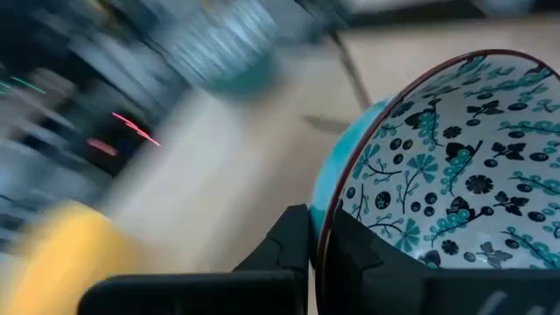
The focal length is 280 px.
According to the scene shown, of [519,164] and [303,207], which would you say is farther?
[519,164]

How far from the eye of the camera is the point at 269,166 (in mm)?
484

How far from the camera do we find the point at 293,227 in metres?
0.080

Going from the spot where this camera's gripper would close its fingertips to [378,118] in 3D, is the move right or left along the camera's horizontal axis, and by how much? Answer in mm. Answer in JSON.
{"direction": "right", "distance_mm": 20}

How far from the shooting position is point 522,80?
12.1 cm

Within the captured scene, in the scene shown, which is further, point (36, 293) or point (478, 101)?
point (36, 293)

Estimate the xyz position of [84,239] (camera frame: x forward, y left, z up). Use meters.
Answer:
(0.236, 0.166, -0.066)

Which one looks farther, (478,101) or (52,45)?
(52,45)

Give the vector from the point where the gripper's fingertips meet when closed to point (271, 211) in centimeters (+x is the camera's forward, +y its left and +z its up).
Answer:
(31.6, 2.6, -5.7)

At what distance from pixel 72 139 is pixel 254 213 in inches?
99.30

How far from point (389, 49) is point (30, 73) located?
106.76 inches

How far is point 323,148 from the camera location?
456 mm

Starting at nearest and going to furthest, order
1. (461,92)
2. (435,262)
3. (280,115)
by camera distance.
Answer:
1. (461,92)
2. (435,262)
3. (280,115)

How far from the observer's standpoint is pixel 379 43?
558mm

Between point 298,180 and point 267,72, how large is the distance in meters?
0.174

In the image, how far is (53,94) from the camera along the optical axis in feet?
7.354

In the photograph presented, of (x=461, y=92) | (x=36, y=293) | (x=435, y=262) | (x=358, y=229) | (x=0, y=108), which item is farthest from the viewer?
(x=0, y=108)

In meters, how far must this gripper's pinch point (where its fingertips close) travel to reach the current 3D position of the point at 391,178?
0.060

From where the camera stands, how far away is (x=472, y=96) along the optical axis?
0.428ft

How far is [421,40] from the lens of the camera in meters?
0.510

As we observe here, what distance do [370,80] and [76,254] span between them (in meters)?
0.477

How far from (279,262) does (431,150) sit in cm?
11.9

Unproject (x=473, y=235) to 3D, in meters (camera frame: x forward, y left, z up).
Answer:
(0.153, -0.104, -0.041)

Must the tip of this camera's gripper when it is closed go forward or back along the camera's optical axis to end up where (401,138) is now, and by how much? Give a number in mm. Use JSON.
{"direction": "forward", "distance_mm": 29}

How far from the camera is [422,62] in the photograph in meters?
0.475

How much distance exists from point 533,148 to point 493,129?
0.071 ft

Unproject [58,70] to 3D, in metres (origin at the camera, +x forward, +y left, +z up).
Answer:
(2.242, 1.794, 0.723)
